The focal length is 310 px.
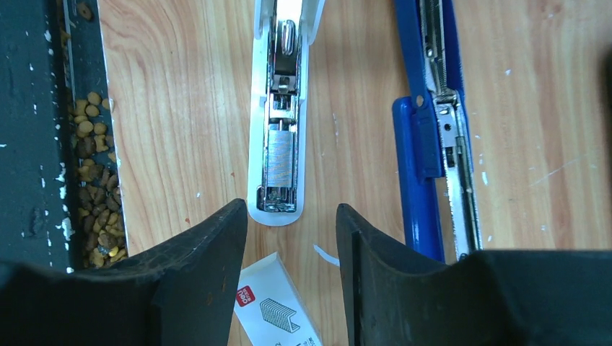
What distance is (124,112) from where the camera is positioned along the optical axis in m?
0.158

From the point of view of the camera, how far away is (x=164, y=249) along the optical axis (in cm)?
8.8

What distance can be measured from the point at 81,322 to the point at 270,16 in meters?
0.127

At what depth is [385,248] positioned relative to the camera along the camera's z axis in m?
0.089

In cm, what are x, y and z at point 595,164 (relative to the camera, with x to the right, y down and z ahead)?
(19.8, -0.4, 20.7)

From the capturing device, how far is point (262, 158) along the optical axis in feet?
0.482

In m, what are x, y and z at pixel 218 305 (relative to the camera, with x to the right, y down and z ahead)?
(-0.028, 0.044, 0.101)

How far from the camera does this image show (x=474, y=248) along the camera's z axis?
161 millimetres

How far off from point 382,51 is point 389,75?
1.5 cm

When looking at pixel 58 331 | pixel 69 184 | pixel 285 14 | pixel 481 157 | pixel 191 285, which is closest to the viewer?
pixel 58 331

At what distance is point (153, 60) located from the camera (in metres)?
0.160

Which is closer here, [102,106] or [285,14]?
[285,14]

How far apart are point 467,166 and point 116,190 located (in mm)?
190

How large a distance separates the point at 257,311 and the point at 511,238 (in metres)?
0.164

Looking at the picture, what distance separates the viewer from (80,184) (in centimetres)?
16.9

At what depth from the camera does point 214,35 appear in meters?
0.166

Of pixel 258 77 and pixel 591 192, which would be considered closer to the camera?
pixel 258 77
